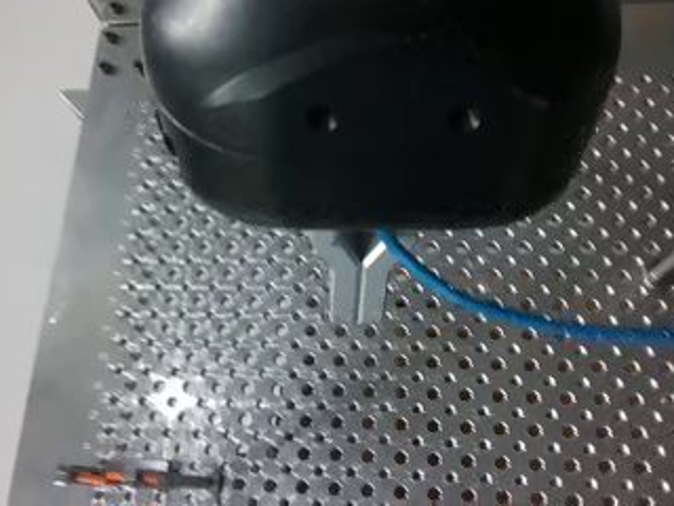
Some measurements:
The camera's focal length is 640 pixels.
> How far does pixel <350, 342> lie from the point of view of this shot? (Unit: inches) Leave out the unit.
16.6
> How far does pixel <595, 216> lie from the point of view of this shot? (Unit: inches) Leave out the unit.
17.3
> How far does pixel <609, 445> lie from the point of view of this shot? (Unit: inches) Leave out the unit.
15.2
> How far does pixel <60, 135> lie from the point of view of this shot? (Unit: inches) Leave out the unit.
20.2
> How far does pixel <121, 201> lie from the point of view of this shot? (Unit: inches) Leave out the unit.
18.7
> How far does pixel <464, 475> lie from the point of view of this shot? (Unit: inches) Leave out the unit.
15.2
